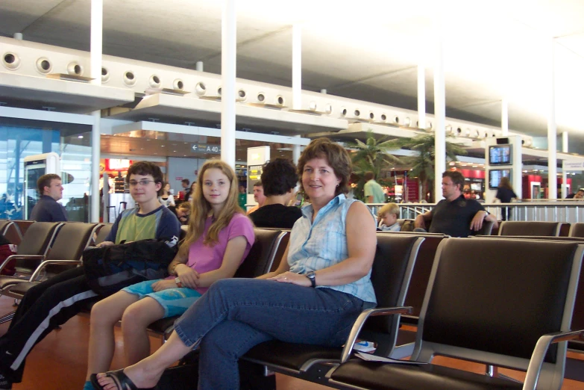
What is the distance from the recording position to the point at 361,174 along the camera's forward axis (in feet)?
58.0

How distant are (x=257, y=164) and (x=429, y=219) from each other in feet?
24.1

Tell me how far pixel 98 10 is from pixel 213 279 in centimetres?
1067

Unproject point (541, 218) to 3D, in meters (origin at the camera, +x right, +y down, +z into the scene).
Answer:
(3.72, 0.35, 8.60)

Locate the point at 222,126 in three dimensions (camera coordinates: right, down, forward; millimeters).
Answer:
(-1122, -1104, 9320)

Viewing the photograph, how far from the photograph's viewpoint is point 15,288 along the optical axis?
13.7ft

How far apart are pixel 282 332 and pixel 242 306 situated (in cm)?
20

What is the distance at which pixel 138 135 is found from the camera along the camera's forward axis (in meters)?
15.6

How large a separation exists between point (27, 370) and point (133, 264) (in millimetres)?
1224

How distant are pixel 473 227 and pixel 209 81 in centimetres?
1234

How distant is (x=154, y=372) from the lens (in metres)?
2.28

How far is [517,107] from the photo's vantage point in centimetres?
2611

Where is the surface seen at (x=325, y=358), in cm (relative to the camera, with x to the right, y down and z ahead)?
(12, 60, 211)

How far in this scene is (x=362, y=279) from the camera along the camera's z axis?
242 centimetres

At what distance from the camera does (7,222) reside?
21.8ft

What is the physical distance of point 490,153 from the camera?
16172mm

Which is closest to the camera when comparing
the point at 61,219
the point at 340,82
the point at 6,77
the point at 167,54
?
the point at 61,219

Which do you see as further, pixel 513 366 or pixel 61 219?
pixel 61 219

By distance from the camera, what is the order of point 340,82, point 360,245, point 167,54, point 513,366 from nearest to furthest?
point 513,366
point 360,245
point 167,54
point 340,82

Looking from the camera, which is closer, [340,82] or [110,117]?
[110,117]

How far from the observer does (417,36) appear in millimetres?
15781

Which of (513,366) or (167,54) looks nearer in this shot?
(513,366)

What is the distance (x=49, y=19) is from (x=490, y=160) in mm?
12224
